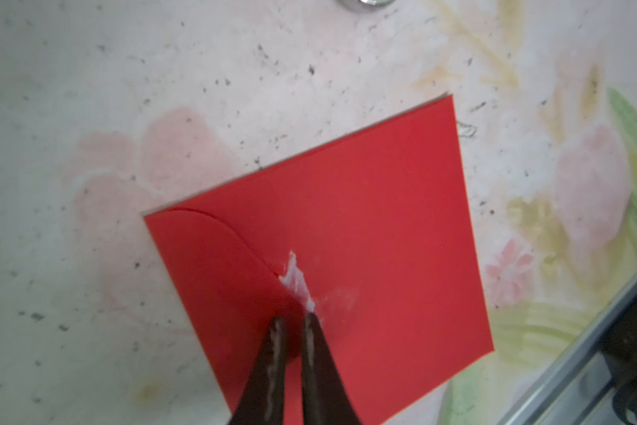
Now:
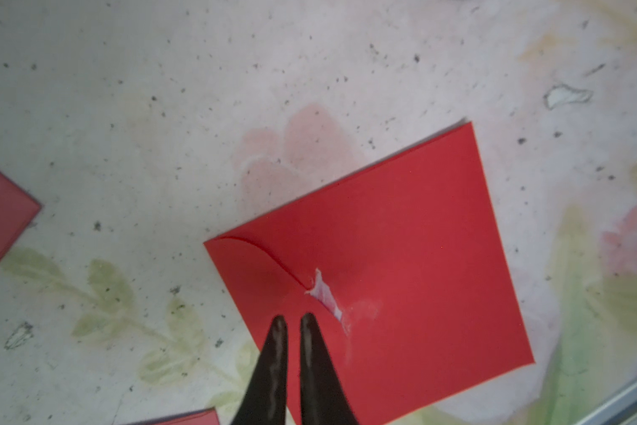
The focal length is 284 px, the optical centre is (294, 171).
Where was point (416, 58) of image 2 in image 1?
[311, 70]
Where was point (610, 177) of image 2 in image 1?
[491, 211]
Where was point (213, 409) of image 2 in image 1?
out of view
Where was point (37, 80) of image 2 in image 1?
out of view
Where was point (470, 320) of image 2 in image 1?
[367, 367]
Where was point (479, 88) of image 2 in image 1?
[377, 112]
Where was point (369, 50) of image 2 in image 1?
[257, 52]
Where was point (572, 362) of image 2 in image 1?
[461, 400]
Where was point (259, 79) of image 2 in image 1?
[107, 66]
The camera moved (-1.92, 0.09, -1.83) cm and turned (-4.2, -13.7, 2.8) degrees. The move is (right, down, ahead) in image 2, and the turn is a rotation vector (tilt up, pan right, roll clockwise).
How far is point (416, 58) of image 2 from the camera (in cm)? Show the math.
In image 1: (311, 70)
Lens distortion: small, but non-square pixels can throw off triangulation
Depth by eye ≈ 10.1 cm
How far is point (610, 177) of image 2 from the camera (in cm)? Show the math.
In image 1: (491, 211)
Lens distortion: small
Corrected for the turn = (491, 211) rotated by (4.2, 13.7, -2.8) degrees = (614, 183)
Parallax in y = 183 - 177 = 6 px, too small to triangulate
Depth by eye ≈ 11.4 cm
